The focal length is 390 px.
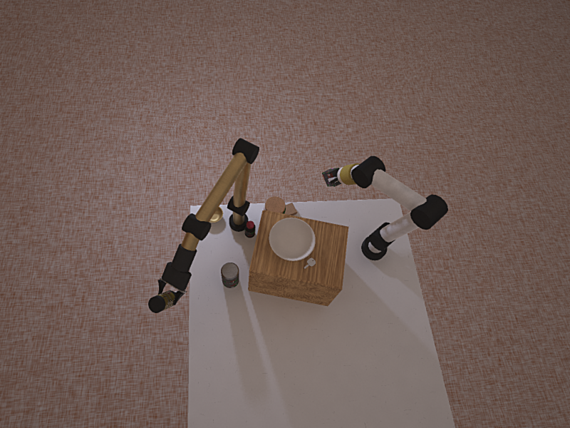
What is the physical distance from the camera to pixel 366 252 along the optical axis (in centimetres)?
162.0

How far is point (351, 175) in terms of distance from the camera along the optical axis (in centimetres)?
138.7

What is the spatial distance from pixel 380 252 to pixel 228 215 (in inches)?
25.65

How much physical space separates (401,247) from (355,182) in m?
0.46

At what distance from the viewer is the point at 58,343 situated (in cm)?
216.4

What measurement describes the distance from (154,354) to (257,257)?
1.23 meters

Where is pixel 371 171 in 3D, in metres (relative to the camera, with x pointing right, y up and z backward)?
(0.285, 0.139, -1.295)

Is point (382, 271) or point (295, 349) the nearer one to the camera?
point (295, 349)

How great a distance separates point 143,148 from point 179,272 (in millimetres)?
1808

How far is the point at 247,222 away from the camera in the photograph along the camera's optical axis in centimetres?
156.3

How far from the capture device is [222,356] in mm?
1420

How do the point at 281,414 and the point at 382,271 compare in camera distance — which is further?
the point at 382,271

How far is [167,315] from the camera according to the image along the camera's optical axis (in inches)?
90.04

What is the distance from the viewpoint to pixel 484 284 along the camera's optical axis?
2575 millimetres

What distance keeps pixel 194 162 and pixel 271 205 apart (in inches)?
54.25

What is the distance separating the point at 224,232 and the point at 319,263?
473 mm

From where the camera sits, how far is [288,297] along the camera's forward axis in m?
1.52

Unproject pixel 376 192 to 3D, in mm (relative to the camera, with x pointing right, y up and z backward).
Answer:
(652, 150, -2802)

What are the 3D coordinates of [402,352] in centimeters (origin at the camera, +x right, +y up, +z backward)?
(44.4, -52.4, -149.0)

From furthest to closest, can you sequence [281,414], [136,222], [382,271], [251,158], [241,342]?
[136,222] > [382,271] > [241,342] > [281,414] > [251,158]

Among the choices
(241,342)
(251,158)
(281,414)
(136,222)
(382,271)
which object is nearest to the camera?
(251,158)

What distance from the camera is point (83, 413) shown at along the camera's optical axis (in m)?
2.03

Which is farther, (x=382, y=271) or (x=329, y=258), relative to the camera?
(x=382, y=271)
